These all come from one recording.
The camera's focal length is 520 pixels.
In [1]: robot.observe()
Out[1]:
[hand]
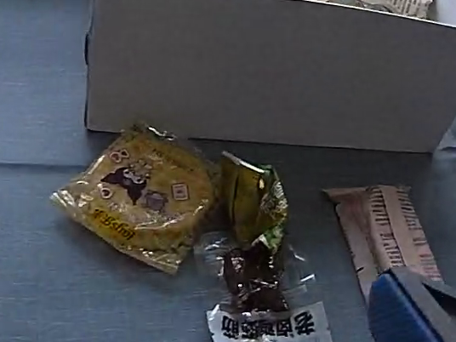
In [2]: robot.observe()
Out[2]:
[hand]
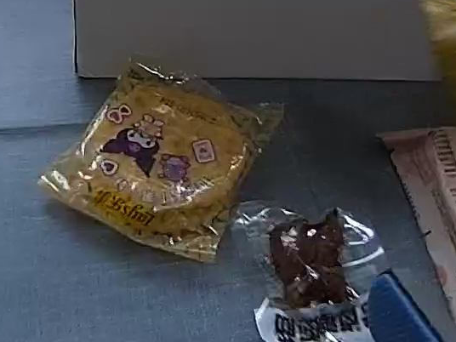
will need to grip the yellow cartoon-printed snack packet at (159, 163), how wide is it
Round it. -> 7 cm.
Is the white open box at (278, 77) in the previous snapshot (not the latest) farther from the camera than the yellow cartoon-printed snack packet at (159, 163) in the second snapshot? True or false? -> True.
